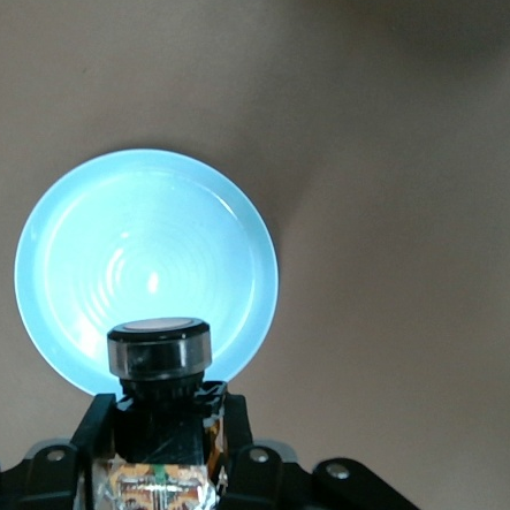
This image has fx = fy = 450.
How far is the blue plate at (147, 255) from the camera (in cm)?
31.7
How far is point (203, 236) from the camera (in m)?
0.319
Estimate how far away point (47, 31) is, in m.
0.300
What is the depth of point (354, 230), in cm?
32.8
